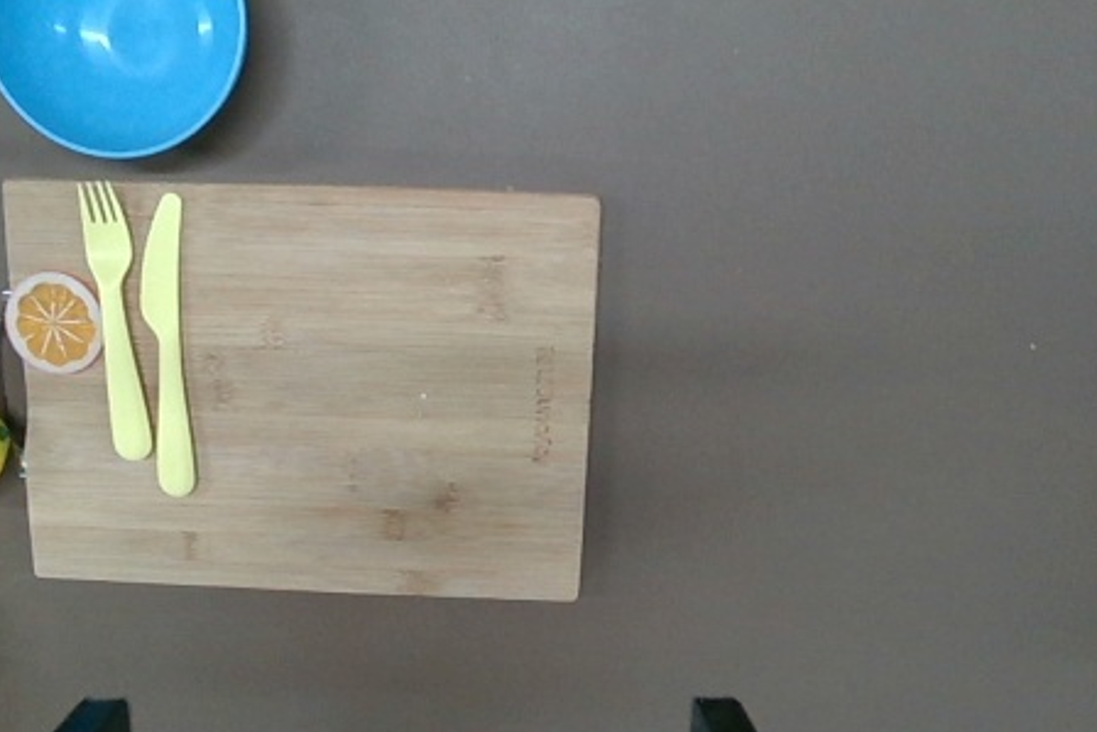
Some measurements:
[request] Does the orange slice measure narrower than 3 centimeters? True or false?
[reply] False.
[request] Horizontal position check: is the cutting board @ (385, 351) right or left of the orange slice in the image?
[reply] Right.
